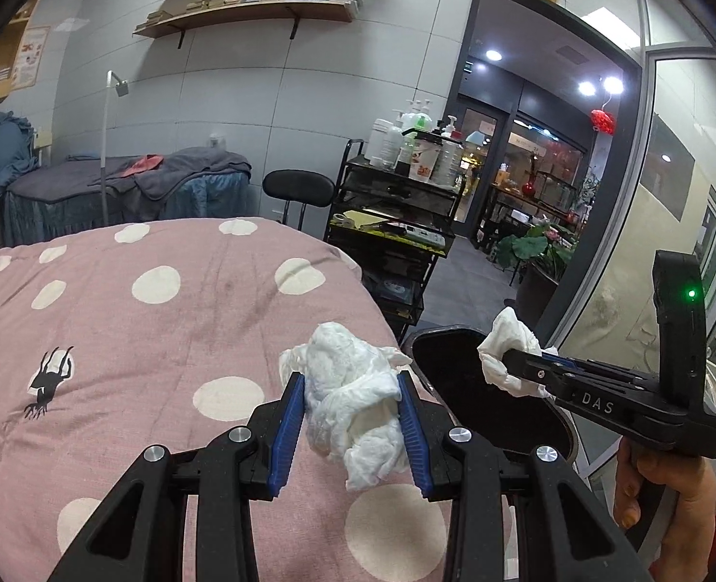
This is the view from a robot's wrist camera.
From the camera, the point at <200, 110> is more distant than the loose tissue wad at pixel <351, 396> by 1046 mm.
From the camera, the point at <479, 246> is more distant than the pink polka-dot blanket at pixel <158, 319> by 3699 mm.
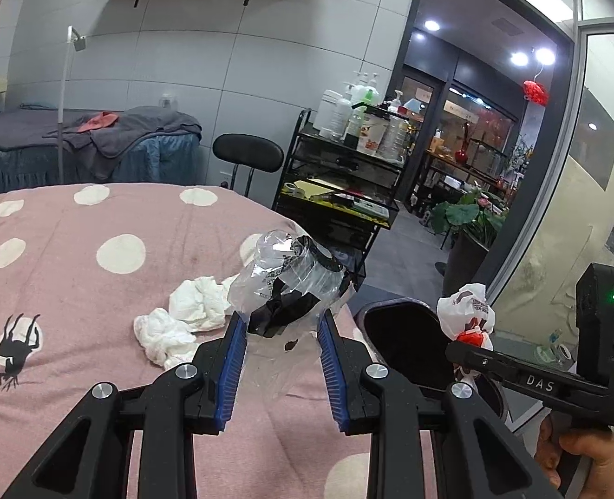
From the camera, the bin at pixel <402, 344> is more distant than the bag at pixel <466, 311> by 327 mm.
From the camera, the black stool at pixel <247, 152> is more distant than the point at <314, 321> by 983 mm.
